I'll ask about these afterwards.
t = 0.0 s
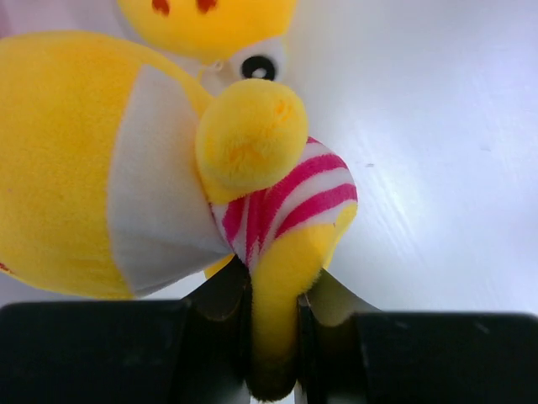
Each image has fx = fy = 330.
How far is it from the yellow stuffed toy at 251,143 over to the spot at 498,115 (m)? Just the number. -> 0.238
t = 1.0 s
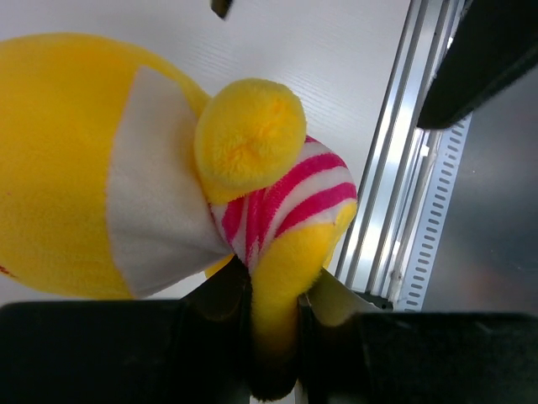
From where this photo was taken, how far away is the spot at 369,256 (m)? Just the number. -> 0.399
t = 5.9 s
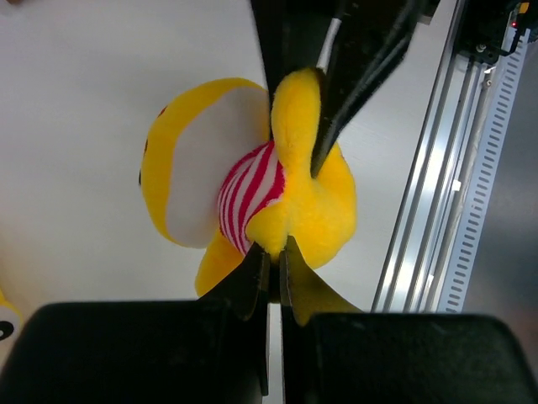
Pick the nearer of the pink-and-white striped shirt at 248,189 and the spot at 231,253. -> pink-and-white striped shirt at 248,189
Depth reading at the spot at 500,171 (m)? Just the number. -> 0.482
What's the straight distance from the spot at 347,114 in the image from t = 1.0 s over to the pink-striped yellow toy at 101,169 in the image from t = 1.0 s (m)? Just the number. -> 0.344
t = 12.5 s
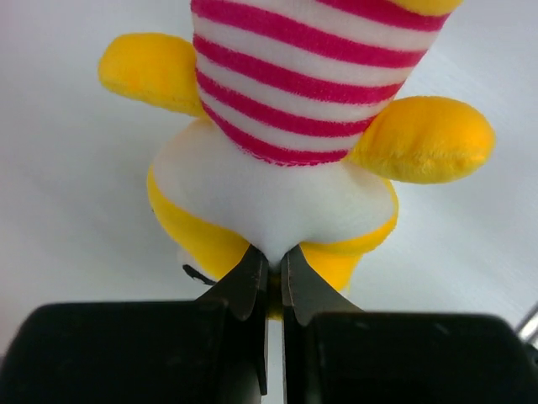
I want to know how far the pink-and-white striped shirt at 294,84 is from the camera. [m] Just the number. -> 0.096
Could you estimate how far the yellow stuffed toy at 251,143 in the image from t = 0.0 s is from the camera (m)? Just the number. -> 0.077
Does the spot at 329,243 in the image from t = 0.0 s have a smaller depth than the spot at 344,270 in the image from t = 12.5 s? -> Yes
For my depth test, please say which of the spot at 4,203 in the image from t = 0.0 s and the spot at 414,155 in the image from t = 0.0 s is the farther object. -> spot at 414,155 in the image from t = 0.0 s
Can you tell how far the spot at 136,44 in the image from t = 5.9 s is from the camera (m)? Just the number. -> 0.396
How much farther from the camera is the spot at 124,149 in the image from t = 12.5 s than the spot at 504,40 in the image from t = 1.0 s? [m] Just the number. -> 0.216
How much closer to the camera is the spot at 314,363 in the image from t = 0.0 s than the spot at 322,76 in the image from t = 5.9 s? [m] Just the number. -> 0.077
